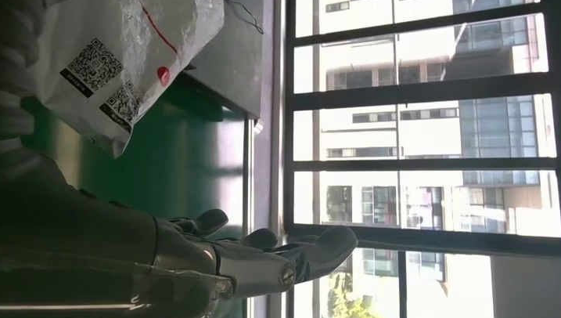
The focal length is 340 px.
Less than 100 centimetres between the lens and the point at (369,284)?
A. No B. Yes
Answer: A.
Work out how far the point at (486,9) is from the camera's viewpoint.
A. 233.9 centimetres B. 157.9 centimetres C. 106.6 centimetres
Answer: A.
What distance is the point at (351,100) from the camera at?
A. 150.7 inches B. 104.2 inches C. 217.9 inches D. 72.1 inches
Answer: B.
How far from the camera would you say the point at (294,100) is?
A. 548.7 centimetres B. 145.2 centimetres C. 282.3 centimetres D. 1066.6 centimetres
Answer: C.
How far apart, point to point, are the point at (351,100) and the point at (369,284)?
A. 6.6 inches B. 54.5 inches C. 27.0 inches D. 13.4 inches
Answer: B.
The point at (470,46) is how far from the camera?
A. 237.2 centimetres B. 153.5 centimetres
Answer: A.
